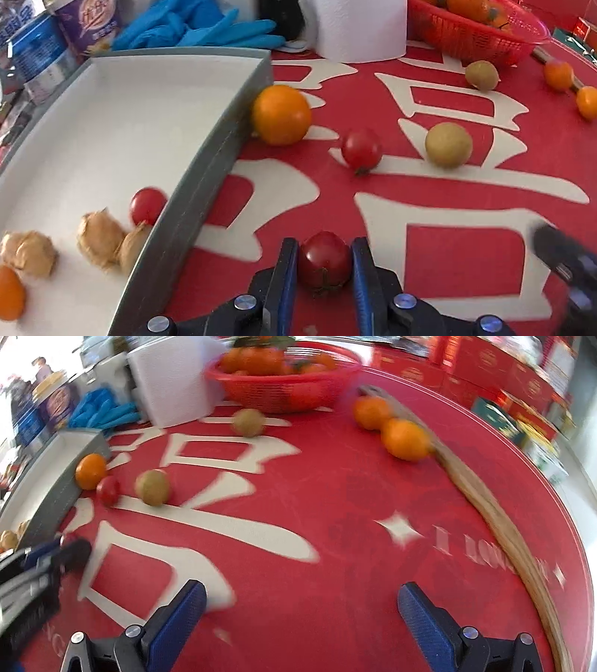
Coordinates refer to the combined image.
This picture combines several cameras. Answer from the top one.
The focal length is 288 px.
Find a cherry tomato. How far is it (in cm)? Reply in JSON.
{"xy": [323, 259], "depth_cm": 10.7}
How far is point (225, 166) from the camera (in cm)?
14.5
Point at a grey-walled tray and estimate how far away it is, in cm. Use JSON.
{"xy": [217, 155], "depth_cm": 13.5}
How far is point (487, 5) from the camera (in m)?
0.19
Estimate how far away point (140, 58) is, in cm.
19.7
